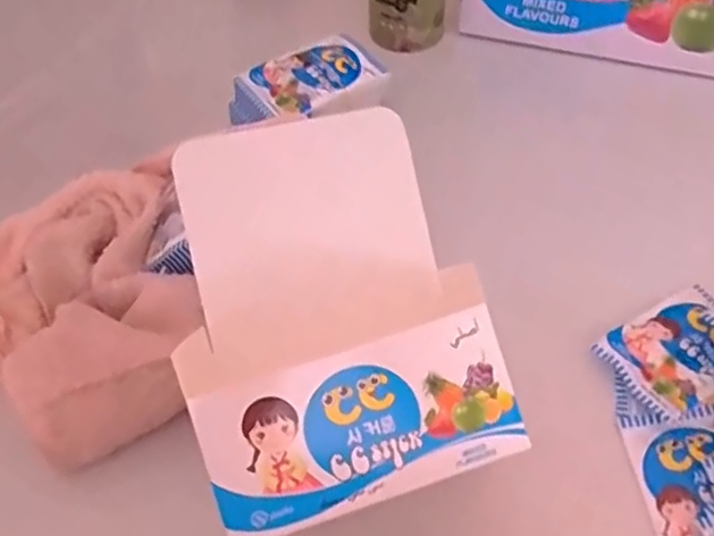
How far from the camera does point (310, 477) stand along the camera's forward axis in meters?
0.30

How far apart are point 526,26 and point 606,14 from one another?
2.71 inches

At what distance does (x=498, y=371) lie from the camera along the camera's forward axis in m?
0.32

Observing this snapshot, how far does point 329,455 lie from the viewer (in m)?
0.30

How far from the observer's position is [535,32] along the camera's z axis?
0.61 metres

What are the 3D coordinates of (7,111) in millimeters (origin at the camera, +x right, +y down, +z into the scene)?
(-195, -87, 395)

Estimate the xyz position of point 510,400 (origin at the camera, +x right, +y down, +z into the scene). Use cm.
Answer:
(7.0, 6.0, 31.4)

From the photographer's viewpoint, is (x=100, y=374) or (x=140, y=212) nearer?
(x=100, y=374)

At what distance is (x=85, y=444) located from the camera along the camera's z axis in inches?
15.09

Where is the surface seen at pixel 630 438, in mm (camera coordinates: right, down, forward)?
(160, 100, 400)

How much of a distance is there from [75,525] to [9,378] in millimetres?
102

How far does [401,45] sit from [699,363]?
362 mm

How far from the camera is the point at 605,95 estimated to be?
2.008ft

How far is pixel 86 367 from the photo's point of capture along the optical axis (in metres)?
0.37

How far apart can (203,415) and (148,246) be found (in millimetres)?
193

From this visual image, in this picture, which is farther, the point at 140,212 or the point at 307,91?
the point at 307,91

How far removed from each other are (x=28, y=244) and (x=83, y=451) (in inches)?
5.36

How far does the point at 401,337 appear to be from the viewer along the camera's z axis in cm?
30.6

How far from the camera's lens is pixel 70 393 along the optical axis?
36.8 centimetres

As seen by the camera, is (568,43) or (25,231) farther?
(568,43)

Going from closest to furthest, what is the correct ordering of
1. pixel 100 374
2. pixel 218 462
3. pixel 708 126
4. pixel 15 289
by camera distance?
pixel 218 462, pixel 100 374, pixel 15 289, pixel 708 126

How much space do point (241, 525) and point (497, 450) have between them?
0.385 feet

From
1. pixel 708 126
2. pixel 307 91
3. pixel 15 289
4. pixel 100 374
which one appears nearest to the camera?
pixel 100 374
